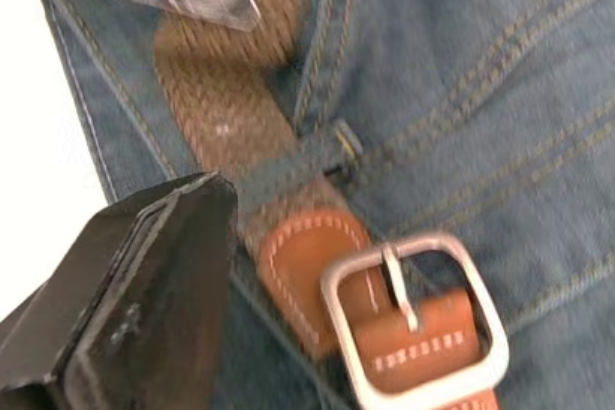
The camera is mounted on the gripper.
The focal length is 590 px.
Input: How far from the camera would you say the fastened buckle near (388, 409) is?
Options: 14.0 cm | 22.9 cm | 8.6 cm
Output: 14.0 cm
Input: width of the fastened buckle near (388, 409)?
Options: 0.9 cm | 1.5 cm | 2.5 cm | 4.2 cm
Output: 4.2 cm
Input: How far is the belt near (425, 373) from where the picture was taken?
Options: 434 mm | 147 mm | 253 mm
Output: 147 mm
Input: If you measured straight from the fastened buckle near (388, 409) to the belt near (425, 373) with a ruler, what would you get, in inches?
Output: 0.5 in
